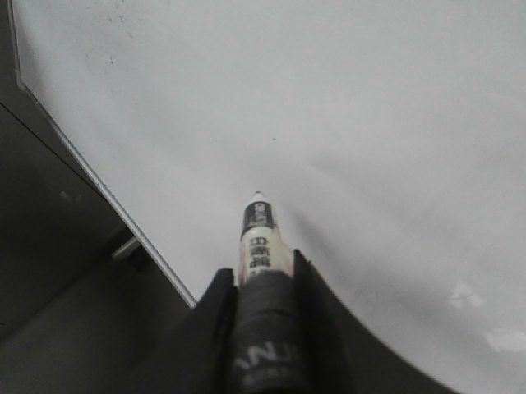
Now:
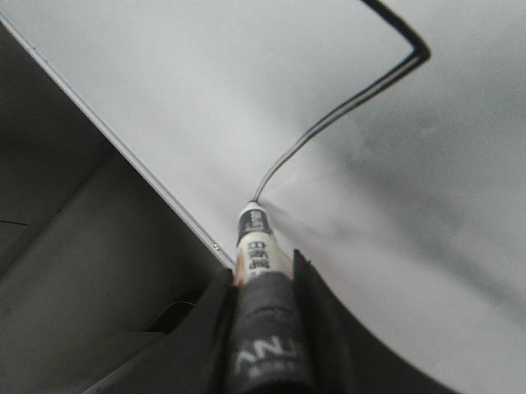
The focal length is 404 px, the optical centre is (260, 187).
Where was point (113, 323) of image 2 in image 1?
out of view
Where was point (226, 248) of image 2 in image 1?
hidden
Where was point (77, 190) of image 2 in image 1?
[59, 295]
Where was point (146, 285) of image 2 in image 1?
out of view
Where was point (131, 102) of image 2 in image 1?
[182, 236]
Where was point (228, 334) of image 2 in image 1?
on the gripper
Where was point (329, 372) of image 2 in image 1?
on the gripper
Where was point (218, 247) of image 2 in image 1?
hidden
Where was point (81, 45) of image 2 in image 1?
[152, 194]
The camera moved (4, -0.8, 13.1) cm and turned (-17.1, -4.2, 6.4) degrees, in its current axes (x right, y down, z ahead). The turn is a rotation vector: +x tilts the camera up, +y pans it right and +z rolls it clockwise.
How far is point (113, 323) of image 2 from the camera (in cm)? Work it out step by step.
Match in image 1: out of view, so can't triangulate
Estimated depth ≈ 107.6 cm
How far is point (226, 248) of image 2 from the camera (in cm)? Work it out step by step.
Match in image 1: hidden, so can't triangulate
Estimated depth ≈ 28.0 cm
